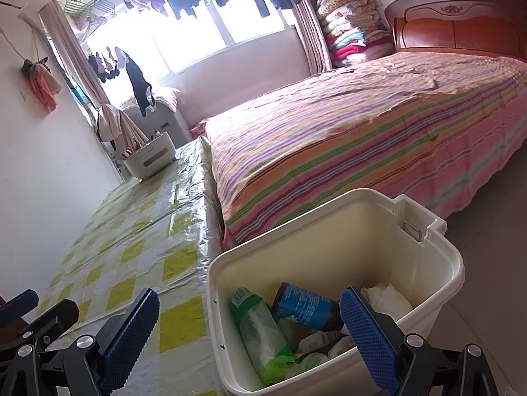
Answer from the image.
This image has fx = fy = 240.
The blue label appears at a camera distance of 25.9cm.
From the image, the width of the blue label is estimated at 3.9cm.
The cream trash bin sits 16.0cm from the camera.
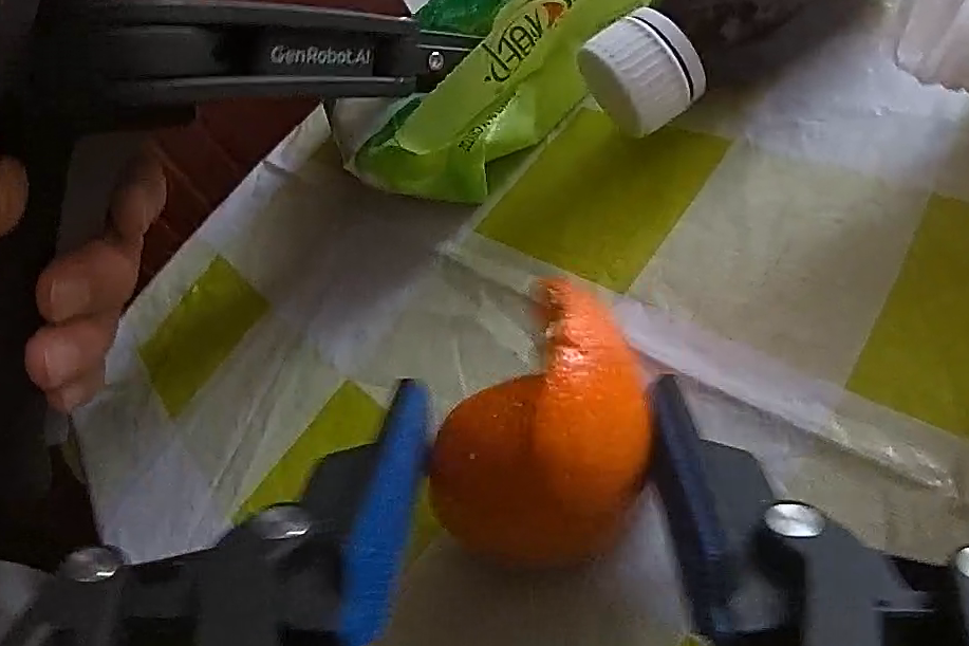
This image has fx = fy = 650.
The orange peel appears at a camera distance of 9.8cm.
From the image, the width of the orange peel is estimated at 3.2cm.
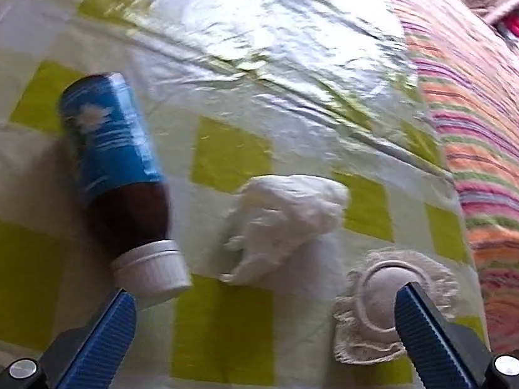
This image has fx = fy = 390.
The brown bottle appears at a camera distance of 15.6cm.
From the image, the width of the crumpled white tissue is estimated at 4.7cm.
